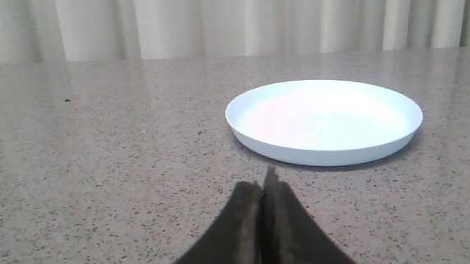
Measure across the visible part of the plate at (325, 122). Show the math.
True span: about 17.3 cm
Edge pixels: (228, 123), (421, 123)
Apparent span = 421 - 228 = 193 px
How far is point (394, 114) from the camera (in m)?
0.406
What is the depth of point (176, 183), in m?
0.309
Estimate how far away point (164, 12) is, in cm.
66.3
